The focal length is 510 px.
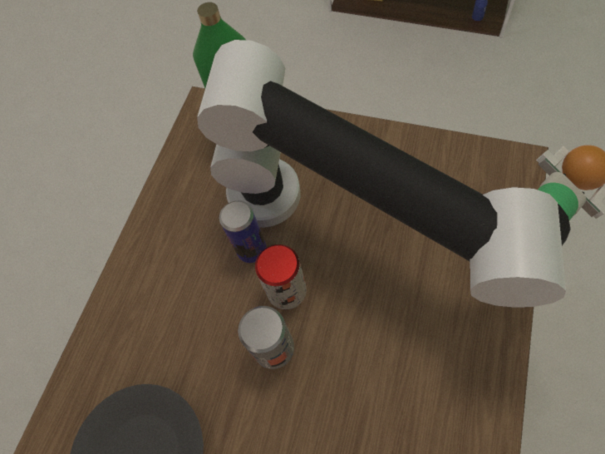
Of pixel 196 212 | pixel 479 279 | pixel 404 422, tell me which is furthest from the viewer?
pixel 196 212

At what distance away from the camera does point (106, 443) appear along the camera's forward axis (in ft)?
2.52

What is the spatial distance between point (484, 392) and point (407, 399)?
11.5 centimetres

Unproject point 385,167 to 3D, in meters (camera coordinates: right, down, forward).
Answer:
(0.098, -0.070, 0.598)

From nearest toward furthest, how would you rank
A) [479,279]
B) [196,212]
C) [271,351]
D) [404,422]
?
[479,279] < [271,351] < [404,422] < [196,212]

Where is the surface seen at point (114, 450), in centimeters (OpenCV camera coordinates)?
(-27.9, 33.1, 76.2)

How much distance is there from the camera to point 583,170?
701 mm

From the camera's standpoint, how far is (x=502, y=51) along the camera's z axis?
1.93m

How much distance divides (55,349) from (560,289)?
1492mm

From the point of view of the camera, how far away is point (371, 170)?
0.60 meters

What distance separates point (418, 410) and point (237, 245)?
37.1cm

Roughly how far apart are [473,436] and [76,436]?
1.895 feet

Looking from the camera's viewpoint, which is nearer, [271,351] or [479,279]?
[479,279]

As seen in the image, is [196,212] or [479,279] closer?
[479,279]

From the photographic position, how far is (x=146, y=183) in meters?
0.97

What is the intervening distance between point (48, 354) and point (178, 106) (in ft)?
3.24

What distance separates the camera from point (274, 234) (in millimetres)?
900

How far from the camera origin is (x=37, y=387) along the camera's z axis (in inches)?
60.04

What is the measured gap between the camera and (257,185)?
2.594 ft

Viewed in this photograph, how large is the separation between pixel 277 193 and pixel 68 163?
1309 millimetres

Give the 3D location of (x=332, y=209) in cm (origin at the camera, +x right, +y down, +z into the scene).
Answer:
(5.4, -3.1, 91.0)

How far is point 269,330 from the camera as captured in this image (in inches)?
27.51
